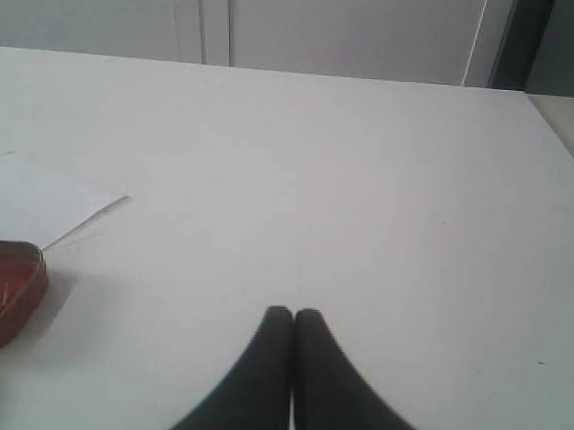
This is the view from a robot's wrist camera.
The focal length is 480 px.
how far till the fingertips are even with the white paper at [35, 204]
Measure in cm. ~31.4 cm
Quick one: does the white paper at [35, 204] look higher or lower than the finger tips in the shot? higher
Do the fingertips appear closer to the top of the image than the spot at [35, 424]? yes
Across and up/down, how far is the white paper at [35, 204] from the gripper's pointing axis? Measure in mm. 229 mm left, 75 mm down
